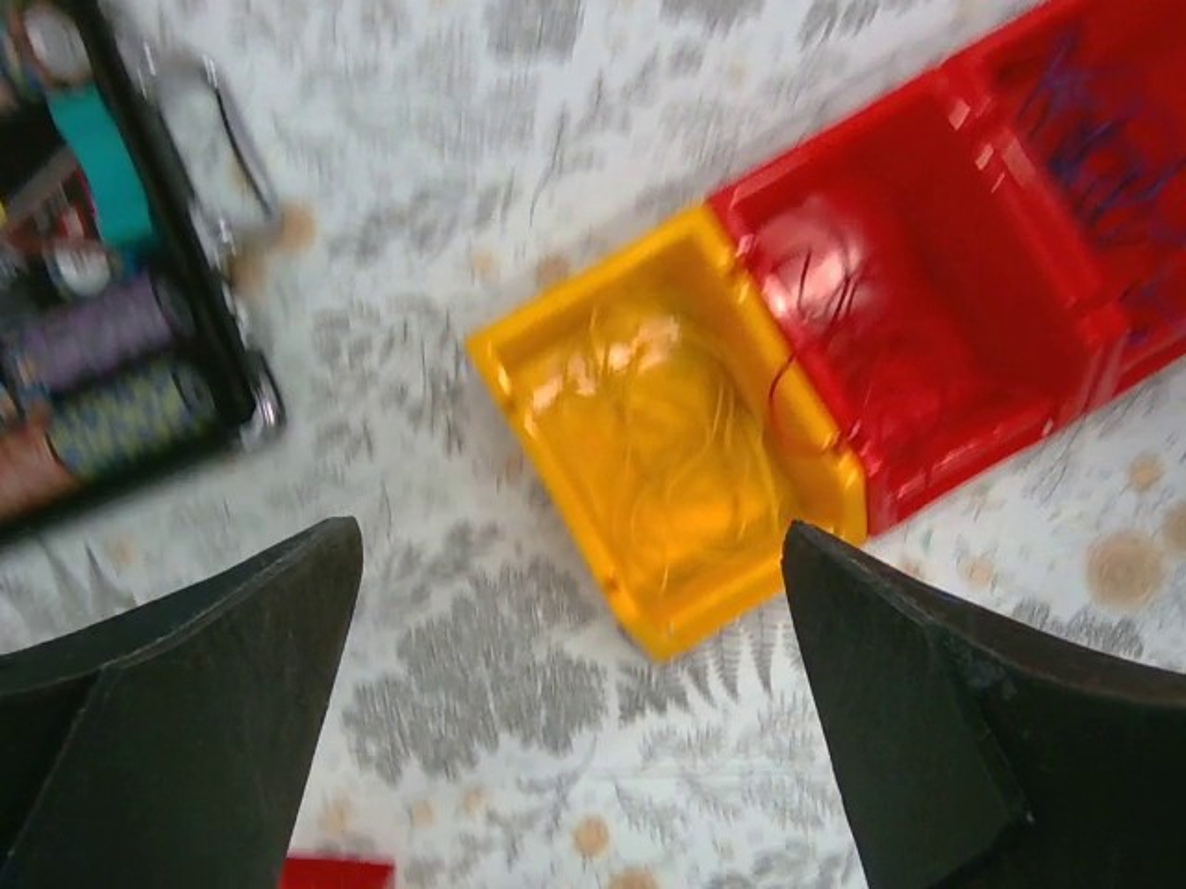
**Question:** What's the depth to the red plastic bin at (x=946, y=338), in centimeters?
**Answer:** 38.2 centimeters.

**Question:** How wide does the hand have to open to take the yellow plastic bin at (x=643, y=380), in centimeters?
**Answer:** roughly 11.7 centimeters

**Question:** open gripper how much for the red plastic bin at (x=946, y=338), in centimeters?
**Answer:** About 11.5 centimeters, judging by the image.

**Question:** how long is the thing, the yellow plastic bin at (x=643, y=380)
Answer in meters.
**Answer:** 0.177 meters or so.

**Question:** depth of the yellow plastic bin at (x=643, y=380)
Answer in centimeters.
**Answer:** Close to 38.5 centimeters.

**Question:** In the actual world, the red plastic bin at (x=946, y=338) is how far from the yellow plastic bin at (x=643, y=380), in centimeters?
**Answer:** approx 16.1 centimeters

